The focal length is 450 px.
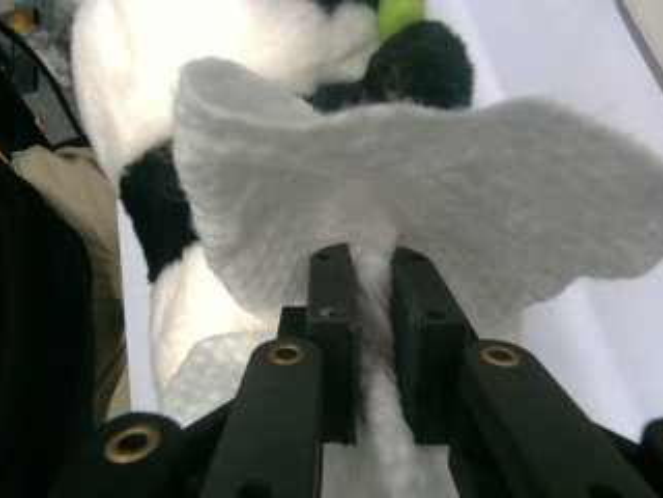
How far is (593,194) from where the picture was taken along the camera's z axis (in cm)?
9.4

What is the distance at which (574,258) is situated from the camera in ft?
0.350

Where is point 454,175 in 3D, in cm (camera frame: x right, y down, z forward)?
(2.8, -1.7, 10.2)

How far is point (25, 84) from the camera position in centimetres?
116.2

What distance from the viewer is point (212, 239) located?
109 mm

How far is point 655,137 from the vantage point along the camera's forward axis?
0.812 ft

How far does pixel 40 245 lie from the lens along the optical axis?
1.103 ft

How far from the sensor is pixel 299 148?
0.099 metres

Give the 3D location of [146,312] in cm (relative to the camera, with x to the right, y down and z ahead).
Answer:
(-9.9, 3.4, 23.7)

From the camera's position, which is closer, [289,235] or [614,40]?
[289,235]

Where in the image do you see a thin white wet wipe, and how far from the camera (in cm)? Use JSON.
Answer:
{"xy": [463, 187], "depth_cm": 10.4}

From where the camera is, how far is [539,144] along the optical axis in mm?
92

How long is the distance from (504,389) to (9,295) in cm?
34.3

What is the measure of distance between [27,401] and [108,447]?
30.5 cm

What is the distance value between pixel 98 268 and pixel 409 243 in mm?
331

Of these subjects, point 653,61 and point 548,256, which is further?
point 653,61

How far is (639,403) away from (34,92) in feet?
4.719
